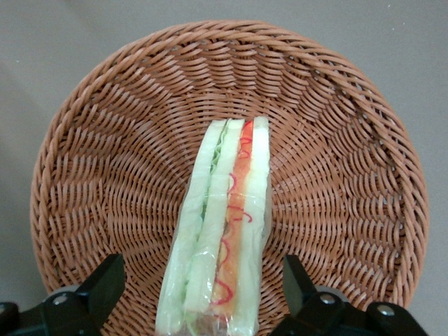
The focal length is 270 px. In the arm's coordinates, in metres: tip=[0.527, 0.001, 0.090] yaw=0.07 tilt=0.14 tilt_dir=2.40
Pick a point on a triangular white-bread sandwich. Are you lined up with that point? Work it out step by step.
Triangular white-bread sandwich: at (223, 231)
Where the gripper would land: (205, 258)
Offset right in the picture ≈ 0.012 m
Offset up in the picture ≈ 0.020 m
Picture right, in the arm's axes = (cos(yaw), sin(yaw)) = (cos(0.07), sin(0.07)) = (0.998, 0.070)
Picture up, in the arm's axes = (-sin(yaw), cos(yaw)) = (-0.070, 0.998)
Move = offset right × picture right + offset up × picture up = 0.012 × (0.998, 0.070) + 0.020 × (-0.070, 0.998) = (0.011, 0.021) m
New position = tip + move = (0.527, 0.001) + (0.011, 0.021) = (0.538, 0.022) m
Length of the move = √(0.011² + 0.021²) = 0.024 m
Lined up (within 0.02 m)? 0.024 ≥ 0.02, so no
